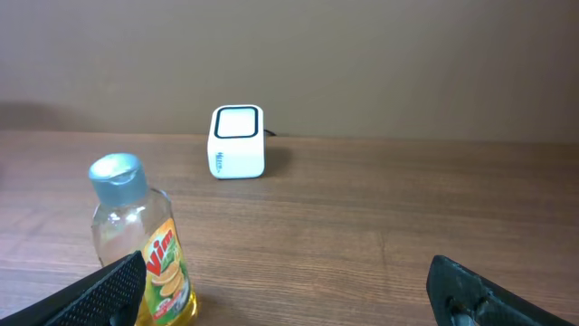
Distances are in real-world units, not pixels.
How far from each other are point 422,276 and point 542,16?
1.596ft

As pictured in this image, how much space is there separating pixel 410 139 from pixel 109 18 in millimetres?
640

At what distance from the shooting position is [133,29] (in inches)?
22.18

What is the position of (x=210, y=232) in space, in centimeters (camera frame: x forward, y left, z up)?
(37.1, 9.6, -8.9)

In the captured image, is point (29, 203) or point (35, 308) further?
point (29, 203)

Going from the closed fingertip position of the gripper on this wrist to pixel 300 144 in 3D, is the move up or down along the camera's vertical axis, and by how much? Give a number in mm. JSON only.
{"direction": "up", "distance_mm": 71}

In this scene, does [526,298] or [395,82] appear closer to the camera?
[526,298]

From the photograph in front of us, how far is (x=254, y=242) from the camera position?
0.35m

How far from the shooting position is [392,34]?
517mm

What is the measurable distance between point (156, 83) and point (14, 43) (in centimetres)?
30.2

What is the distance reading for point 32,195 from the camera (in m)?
0.45

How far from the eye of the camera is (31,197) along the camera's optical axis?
44.6cm

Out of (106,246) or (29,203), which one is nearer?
(106,246)

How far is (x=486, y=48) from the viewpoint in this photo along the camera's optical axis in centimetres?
51.0

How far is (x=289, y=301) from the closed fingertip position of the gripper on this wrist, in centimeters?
21.1

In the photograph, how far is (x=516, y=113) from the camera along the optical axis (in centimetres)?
56.0

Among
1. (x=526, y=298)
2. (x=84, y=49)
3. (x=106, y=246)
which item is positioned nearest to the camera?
(x=106, y=246)

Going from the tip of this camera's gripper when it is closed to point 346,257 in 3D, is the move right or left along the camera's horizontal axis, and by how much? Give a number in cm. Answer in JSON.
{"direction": "right", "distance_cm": 6.8}

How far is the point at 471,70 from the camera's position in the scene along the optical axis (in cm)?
53.1

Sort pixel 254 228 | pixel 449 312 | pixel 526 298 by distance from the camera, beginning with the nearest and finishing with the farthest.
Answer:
pixel 449 312
pixel 526 298
pixel 254 228

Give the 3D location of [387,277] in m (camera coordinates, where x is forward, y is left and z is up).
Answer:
(0.303, -0.105, -0.119)

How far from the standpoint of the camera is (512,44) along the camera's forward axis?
0.50 metres

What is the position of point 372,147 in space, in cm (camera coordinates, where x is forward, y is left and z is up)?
(57.8, -16.9, 3.0)

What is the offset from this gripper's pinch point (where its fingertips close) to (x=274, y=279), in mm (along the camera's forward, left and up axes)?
(210, 12, -87)

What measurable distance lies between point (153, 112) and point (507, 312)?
0.69m

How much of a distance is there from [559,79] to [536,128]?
0.311ft

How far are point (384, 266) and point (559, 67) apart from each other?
50.6 centimetres
